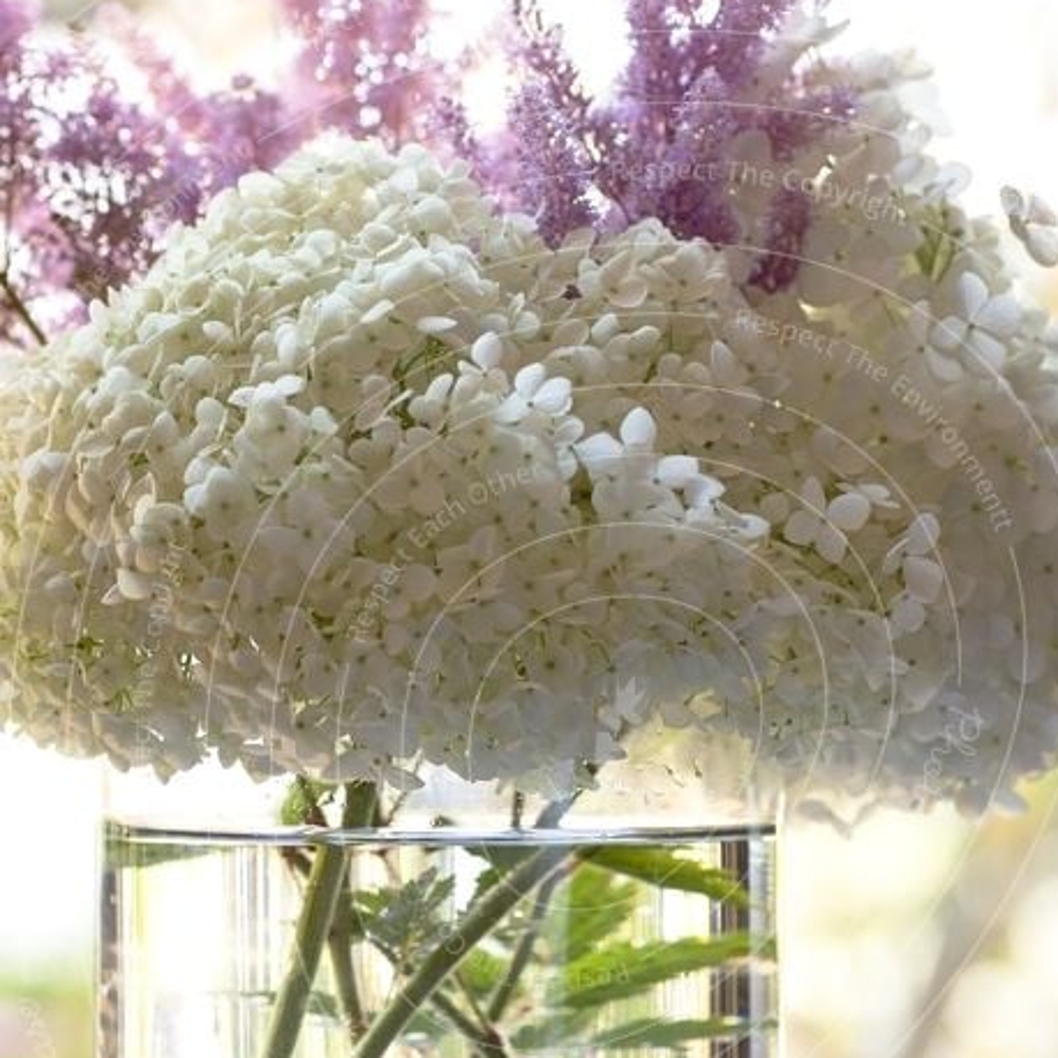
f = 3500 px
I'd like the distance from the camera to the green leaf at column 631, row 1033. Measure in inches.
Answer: around 32.5 in
